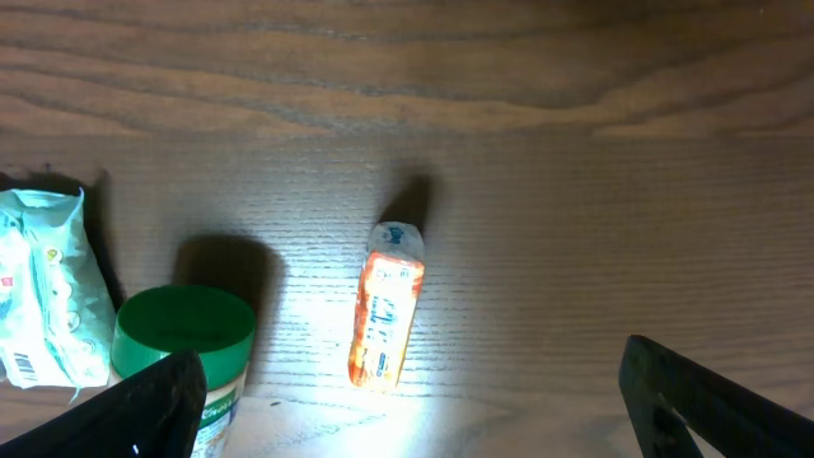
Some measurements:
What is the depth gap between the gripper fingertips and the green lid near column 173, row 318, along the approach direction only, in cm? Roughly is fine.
10
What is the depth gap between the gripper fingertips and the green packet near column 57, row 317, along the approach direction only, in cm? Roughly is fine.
11
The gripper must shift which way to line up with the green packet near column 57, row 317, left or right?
left
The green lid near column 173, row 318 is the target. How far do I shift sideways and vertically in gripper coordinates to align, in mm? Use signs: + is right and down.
(-117, 57)
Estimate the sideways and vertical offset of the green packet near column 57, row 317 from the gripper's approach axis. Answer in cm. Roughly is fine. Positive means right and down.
(-19, 7)
